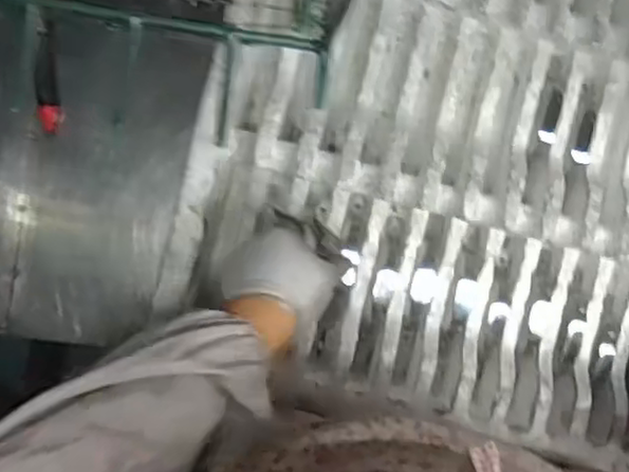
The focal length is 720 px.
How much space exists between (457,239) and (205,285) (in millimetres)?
216

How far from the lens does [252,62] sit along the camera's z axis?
58.6cm

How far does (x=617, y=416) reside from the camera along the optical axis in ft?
1.909

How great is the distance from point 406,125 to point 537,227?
0.450 feet

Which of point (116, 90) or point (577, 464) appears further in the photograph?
point (116, 90)

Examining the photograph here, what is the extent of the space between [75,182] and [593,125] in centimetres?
44.8

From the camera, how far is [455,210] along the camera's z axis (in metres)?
0.581

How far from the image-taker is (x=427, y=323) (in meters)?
0.602

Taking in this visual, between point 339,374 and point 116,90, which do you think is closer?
point 339,374

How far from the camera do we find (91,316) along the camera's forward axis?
673 millimetres

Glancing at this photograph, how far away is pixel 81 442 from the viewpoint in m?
0.378

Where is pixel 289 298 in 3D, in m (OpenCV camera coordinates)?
(-0.013, 0.040, 0.475)

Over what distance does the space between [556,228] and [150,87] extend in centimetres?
36.4

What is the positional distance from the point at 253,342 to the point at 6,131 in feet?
1.138

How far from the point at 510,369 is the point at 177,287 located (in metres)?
0.275

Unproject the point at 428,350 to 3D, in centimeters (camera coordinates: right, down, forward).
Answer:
(9.6, 9.3, 58.6)

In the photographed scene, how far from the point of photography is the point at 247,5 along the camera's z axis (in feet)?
1.868

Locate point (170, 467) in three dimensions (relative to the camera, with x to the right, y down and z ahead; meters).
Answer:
(-0.073, 0.123, 0.409)

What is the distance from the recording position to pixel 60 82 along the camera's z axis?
65.3 centimetres

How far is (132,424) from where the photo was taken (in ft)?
1.285
